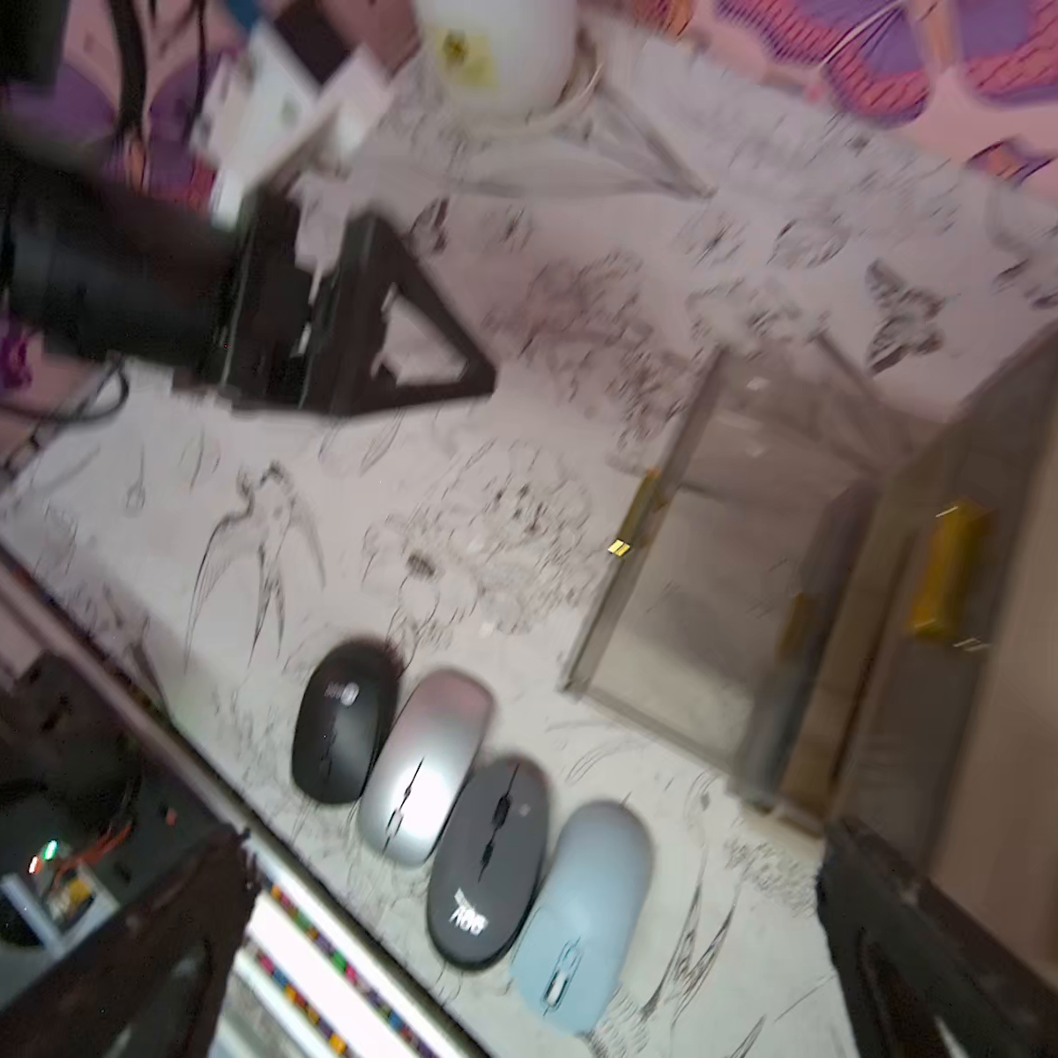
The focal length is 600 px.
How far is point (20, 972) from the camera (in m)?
0.38
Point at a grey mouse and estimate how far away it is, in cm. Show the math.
Pixel: (434, 740)
Edges: (384, 747), (463, 782)
Size in pixels = sqrt((463 - 384)**2 + (782 - 747)**2) = 86 px
Physical size ~ 5.5 cm
Distance from the camera = focal length * physical size / size in pixels = 600 * 5.5 / 86 = 38.4 cm
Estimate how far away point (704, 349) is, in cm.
47.4
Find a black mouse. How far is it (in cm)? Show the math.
Pixel: (492, 850)
Edges: (438, 848), (539, 877)
Size in pixels = sqrt((539 - 438)**2 + (877 - 848)**2) = 105 px
Physical size ~ 6.3 cm
Distance from the camera = focal length * physical size / size in pixels = 600 * 6.3 / 105 = 36.0 cm
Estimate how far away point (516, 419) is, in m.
0.47
